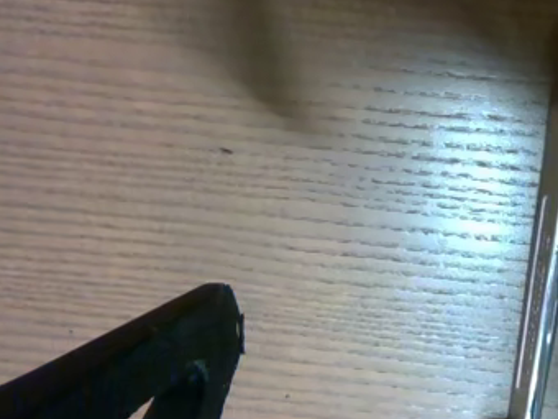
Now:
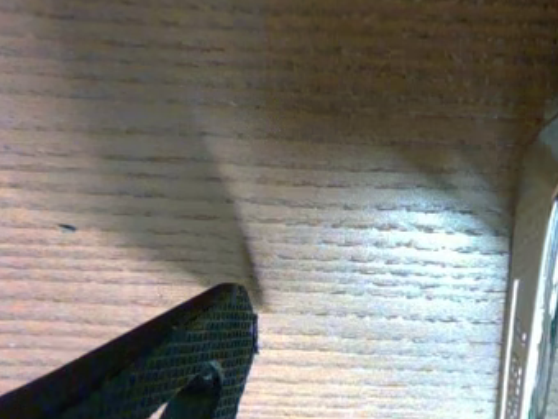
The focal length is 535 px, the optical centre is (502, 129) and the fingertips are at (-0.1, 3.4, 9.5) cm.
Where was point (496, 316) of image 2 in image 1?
[527, 237]
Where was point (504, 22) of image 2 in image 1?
[544, 15]
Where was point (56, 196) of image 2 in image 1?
[222, 126]
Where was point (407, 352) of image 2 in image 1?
[457, 265]
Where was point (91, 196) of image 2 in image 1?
[247, 128]
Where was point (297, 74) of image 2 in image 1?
[400, 44]
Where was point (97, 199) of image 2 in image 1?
[251, 131]
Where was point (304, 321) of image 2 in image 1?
[383, 234]
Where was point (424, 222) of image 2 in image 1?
[478, 158]
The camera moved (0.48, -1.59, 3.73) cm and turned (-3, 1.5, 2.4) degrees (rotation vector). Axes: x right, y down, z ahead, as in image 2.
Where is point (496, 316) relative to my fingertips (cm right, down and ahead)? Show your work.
Same point in image 1: (527, 237)
Lens distortion: small
Without the rotation = (527, 237) rotated by (3, -1.5, -2.4) degrees = (517, 207)
Parallax in y = 207 − 316 = -109 px
Pixels from centre = 207 − 129 = 78 px
Depth = (focal length × move down − pixels from centre × move ahead) / parallax = (535 × (-1.59) − 78 × 3.73) / (-109) = (-850.65 − 290.94) / (-109) = -1141.59 / (-109) = 10.5 cm
Right of the camera = (x − centre x) × depth / focal length = (496 − 502) × 10.5 / 535 = -0.1 cm
Down from the camera = (y − centre y) × depth / focal length = (316 − 129) × 10.5 / 535 = 3.7 cm
Offset = (right, down, depth) − fingertips = (-0.1, 3.7, 10.5) − (-0.1, 3.4, 9.5) = (0.0, 0.3, 1.0) cm
Would the fingertips close on that exact spot? maybe
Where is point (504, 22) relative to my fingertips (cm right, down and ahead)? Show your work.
Same point in image 1: (544, 15)
Lens distortion: small
Without the rotation = (544, 15) rotated by (3, -1.5, -2.4) degrees = (525, -16)
Parallax in y = -16 − 22 = -38 px
Pixels from centre = -16 − 129 = -145 px
Depth = (focal length × move down − pixels from centre × move ahead) / parallax = (535 × (-1.59) − (-145) × 3.73) / (-38) = (-850.65 − (-540.85)) / (-38) = -309.8 / (-38) = 8.2 cm
Right of the camera = (x − centre x) × depth / focal length = (504 − 502) × 8.2 / 535 = 0.0 cm
Down from the camera = (y − centre y) × depth / focal length = (22 − 129) × 8.2 / 535 = -1.6 cm
Offset = (right, down, depth) − fingertips = (0.0, -1.6, 8.2) − (-0.1, 3.4, 9.5) = (0.1, -5.0, -1.3) cm
Would the fingertips close on that exact spot? no
